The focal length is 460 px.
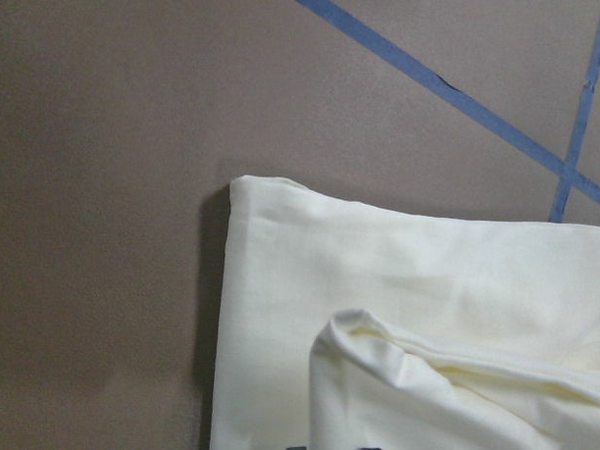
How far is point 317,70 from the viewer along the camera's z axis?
204 millimetres

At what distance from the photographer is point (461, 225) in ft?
0.729

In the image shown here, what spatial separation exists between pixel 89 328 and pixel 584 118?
0.289 meters

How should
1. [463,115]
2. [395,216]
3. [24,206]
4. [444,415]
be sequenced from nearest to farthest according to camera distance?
[24,206] < [444,415] < [395,216] < [463,115]

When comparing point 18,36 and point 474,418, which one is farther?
point 474,418

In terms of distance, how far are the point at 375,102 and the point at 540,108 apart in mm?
111

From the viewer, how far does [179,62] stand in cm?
18.2

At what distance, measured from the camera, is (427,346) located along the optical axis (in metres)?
0.188

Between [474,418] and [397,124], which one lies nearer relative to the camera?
[474,418]

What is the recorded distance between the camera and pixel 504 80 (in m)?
0.248

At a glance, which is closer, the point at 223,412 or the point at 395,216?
the point at 223,412

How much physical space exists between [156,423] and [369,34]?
0.191m

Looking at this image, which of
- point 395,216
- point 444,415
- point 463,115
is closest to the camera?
point 444,415

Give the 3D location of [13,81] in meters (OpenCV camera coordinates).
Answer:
(-0.101, -0.050, 0.161)

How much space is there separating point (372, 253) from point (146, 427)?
0.372 feet

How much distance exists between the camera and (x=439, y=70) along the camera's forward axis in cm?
23.1

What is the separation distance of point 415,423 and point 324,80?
15.0 centimetres

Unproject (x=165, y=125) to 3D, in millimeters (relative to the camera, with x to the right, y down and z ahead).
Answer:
(-52, -39, 178)

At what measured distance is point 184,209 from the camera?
0.588 feet

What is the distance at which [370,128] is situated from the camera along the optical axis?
213 mm

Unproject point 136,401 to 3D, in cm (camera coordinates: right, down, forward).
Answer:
(-6.1, 6.6, 16.9)

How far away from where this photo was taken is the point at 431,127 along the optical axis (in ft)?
0.745

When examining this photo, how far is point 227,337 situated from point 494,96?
7.36 inches
